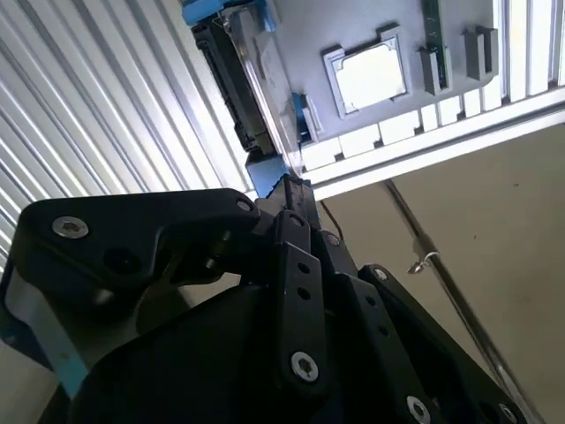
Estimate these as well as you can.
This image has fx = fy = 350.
Query: Tell me how far into the scene the small silver square chip at pixel (x=370, y=76) sits, measured from the camera.
Result: 0.285 metres
Query: If you measured from the camera, would the spot at pixel (x=200, y=334) or the spot at pixel (x=134, y=29) be closer?
Result: the spot at pixel (x=200, y=334)
Query: Tell me how far it is between the spot at pixel (x=134, y=29) and the small silver square chip at pixel (x=370, y=76).
Result: 0.197 metres
Query: The spot at pixel (x=238, y=110) is how far from the camera?
Result: 0.169 metres
Query: Which one's further back, the spot at pixel (x=422, y=56) or the spot at pixel (x=17, y=319)?
Result: the spot at pixel (x=422, y=56)
